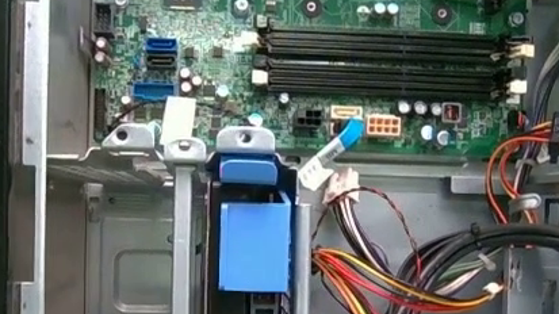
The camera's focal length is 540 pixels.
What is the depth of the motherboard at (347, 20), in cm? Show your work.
Actual size ≈ 23.9 cm
Edge pixels: (94, 12), (523, 26)
Apparent size = √((523 − 94)² + (26 − 12)²) = 429 px
Distance = focal length × actual size ÷ apparent size = 540 × 23.9 ÷ 429 = 30.1 cm
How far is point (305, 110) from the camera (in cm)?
28.6
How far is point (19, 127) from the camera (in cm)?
14.4
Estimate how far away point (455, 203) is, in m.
0.314
